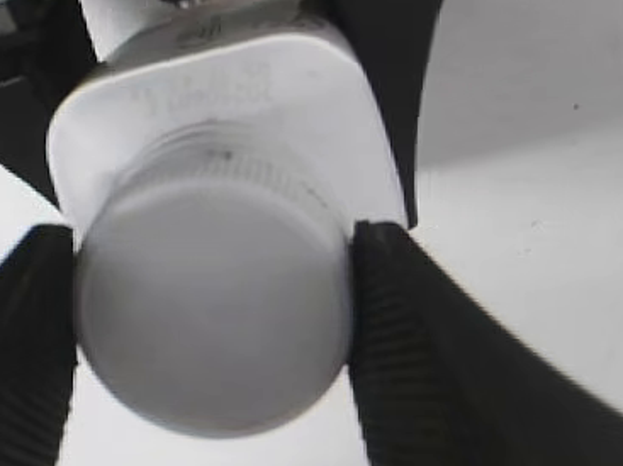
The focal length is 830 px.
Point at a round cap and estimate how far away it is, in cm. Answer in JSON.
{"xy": [213, 316], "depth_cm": 11.2}
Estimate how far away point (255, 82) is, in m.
0.135
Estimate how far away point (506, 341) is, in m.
0.087
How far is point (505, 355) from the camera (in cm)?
8.4
